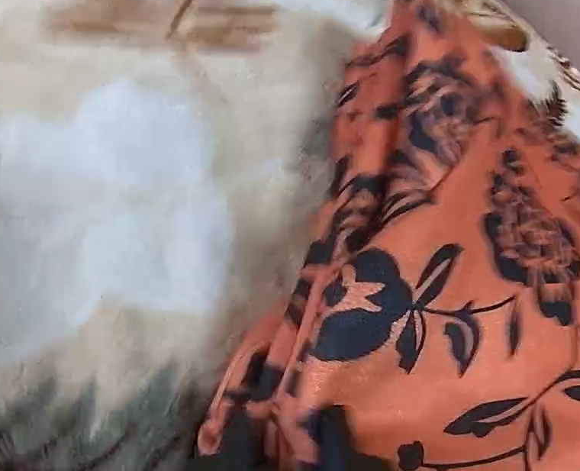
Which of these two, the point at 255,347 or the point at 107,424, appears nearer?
the point at 107,424

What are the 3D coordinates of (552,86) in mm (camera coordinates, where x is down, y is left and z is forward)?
(-182, -301, 464)

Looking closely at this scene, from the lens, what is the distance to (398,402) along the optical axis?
128 millimetres

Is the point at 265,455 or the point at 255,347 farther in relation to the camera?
the point at 255,347

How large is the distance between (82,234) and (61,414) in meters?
0.055

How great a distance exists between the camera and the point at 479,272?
0.504 feet

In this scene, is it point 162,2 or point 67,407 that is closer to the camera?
point 67,407

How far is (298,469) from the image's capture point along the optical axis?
0.372ft

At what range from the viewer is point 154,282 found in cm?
14.0

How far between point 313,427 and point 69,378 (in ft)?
0.230

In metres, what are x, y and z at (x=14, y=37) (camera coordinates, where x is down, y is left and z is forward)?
(-0.084, 0.109, 0.154)

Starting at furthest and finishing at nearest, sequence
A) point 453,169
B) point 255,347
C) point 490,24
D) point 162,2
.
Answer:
point 490,24 → point 162,2 → point 453,169 → point 255,347

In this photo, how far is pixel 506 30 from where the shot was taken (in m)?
0.464

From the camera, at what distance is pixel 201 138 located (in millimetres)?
169

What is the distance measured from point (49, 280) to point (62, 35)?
0.105 meters

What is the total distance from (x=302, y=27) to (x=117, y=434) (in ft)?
0.736

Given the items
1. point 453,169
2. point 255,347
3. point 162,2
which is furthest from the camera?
point 162,2

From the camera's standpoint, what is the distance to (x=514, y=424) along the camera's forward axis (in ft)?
0.459

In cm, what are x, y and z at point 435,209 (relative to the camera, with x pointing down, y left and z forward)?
(-1.0, -5.0, 15.8)

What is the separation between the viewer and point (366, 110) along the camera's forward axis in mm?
193

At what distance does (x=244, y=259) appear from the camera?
0.159 metres

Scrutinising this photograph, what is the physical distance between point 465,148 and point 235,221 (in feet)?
0.317

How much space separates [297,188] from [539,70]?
430 millimetres
